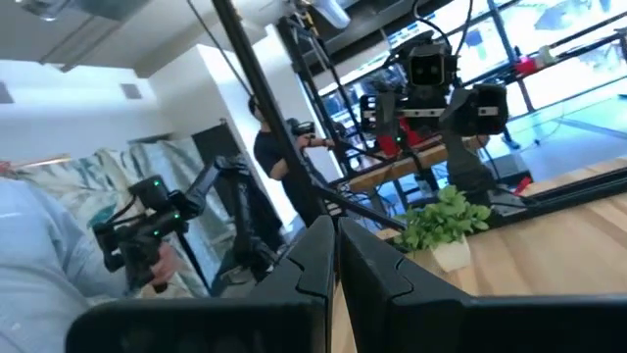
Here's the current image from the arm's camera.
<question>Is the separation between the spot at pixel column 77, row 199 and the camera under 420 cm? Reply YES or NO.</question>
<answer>YES.</answer>
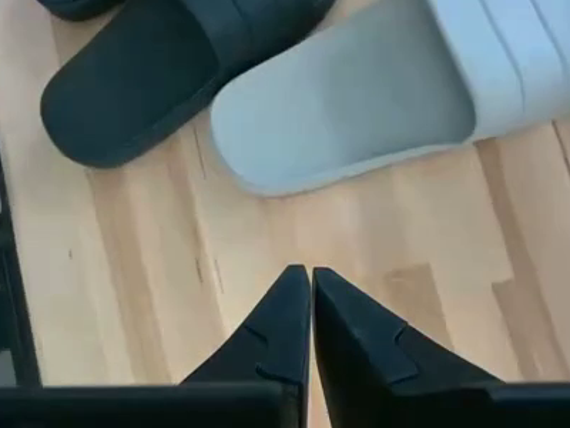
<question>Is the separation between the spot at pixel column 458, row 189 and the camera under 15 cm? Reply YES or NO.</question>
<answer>NO.</answer>
